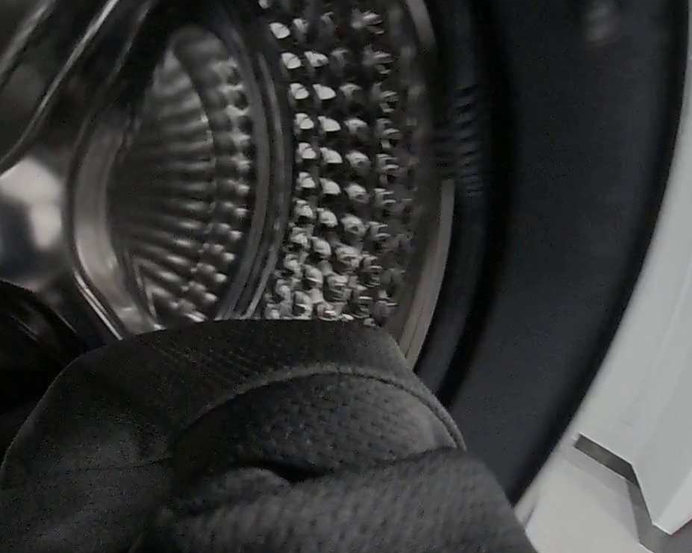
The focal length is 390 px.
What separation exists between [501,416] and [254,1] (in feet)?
1.080

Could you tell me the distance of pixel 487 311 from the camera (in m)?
0.157

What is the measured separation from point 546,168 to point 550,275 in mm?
36

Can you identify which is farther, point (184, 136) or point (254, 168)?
point (254, 168)

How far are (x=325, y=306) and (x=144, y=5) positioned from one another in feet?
0.976

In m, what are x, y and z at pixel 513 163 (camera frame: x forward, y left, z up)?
(0.126, -0.056, 0.036)

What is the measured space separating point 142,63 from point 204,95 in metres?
0.077

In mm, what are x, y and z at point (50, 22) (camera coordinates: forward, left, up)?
(175, 178, 174)

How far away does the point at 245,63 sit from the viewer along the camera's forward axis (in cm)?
32.1

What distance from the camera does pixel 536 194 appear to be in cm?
12.5

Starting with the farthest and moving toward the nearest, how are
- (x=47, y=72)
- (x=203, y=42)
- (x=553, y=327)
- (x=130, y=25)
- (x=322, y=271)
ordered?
(x=322, y=271), (x=203, y=42), (x=130, y=25), (x=47, y=72), (x=553, y=327)

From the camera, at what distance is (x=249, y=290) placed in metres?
0.410

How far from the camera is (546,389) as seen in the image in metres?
0.144

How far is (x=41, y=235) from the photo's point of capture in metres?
0.209

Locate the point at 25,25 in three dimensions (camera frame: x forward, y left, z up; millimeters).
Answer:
(163, 190, 169)

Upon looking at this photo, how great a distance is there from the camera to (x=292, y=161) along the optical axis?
14.47 inches

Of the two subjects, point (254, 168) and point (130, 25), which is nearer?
point (130, 25)

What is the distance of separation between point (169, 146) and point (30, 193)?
0.419ft

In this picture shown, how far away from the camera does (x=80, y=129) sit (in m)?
0.207

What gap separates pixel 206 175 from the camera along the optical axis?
1.132 ft

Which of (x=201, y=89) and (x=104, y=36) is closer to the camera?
(x=104, y=36)

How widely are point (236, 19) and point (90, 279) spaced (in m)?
0.254

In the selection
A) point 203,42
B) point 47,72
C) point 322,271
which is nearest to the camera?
point 47,72
